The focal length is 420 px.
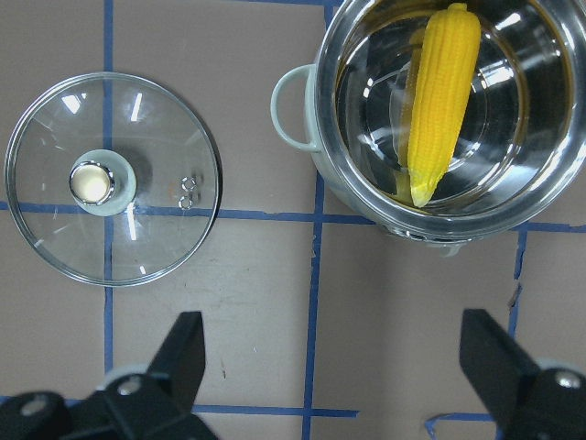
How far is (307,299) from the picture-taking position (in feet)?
1.603

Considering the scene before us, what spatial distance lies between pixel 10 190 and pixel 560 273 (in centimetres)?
62.6

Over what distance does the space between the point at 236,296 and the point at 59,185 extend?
0.233 m

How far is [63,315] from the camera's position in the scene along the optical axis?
1.585 feet

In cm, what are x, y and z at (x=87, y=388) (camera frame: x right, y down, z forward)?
(-23.9, 19.2, 48.8)

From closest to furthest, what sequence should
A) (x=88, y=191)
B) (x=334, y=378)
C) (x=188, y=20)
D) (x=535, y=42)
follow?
1. (x=535, y=42)
2. (x=88, y=191)
3. (x=188, y=20)
4. (x=334, y=378)

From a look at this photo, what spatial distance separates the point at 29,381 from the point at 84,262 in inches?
5.99

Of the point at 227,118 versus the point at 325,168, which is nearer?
the point at 325,168

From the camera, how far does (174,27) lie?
45.9cm

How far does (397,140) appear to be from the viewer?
0.443 meters

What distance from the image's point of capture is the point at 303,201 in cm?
48.1

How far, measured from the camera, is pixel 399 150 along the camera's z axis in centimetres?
44.2

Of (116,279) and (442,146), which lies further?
(116,279)

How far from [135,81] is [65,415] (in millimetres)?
435

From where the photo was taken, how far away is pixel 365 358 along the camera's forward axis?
0.493 meters

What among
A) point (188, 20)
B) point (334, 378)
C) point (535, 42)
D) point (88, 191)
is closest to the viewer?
point (535, 42)

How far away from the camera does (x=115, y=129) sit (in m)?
0.470

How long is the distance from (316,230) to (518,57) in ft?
0.857

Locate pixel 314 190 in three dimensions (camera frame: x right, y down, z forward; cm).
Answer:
(2.2, -3.6, 48.1)

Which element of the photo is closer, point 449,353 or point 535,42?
point 535,42

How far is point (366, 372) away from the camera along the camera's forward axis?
1.620 feet

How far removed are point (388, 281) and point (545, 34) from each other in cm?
28.4

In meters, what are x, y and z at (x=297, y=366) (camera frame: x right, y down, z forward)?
(0.002, 0.167, 0.492)
